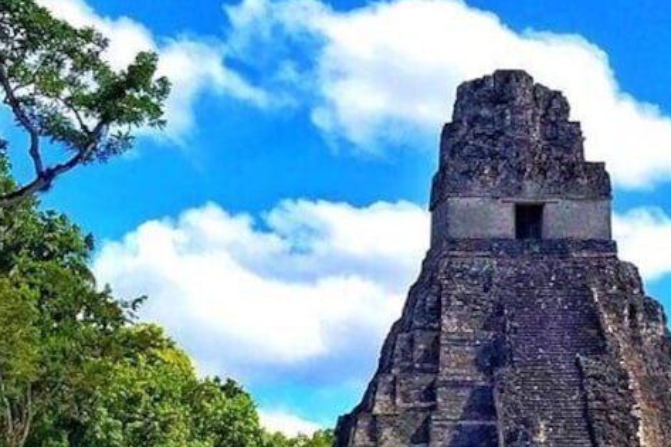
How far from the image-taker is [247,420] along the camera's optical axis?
2746 centimetres

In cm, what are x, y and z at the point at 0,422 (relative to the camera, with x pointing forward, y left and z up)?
(2297, 585, -347)

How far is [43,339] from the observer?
22.1 metres

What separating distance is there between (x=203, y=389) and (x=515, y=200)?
938 cm

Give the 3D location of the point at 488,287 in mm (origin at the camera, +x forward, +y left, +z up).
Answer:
(21675, -2460, -1031)

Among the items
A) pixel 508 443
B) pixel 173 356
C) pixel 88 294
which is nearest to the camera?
pixel 508 443

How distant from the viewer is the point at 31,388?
22089mm

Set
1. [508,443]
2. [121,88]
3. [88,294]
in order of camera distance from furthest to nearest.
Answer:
[88,294], [508,443], [121,88]

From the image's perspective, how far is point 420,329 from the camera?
21330mm

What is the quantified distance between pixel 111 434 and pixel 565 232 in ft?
29.1

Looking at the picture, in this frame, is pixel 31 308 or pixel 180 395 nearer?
pixel 31 308

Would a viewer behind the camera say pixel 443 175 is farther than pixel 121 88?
Yes

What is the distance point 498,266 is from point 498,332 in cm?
129

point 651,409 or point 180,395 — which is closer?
point 651,409

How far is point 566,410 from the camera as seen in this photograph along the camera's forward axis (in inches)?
796

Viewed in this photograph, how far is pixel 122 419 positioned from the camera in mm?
24726

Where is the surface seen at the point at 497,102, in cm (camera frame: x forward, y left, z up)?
(2249, -268, 200)

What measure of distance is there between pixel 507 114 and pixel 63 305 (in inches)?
333

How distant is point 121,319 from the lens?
2473 centimetres

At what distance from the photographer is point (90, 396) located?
74.9 feet

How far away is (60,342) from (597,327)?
8764 mm

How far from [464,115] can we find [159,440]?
26.7 feet

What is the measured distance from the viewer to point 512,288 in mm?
21778
